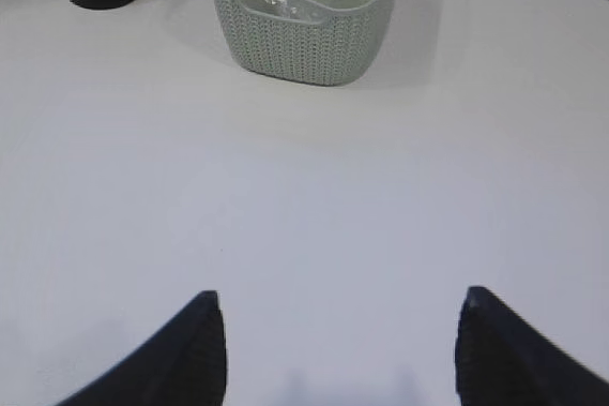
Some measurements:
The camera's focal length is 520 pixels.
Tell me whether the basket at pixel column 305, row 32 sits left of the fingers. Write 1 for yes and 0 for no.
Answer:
1
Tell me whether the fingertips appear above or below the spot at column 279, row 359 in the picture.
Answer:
Above.
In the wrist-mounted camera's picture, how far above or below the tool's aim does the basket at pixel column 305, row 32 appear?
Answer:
Up by 1.2 cm.
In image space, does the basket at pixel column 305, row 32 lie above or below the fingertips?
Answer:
Above.
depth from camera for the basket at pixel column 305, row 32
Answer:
About 44.8 cm.
